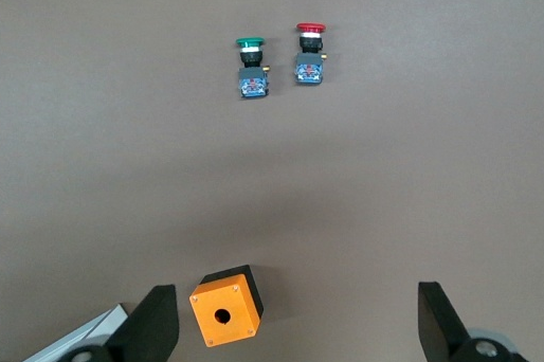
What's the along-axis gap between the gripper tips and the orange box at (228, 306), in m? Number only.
0.365

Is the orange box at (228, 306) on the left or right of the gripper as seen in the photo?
left

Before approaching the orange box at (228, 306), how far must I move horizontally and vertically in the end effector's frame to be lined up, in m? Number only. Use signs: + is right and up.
-0.117, -0.206

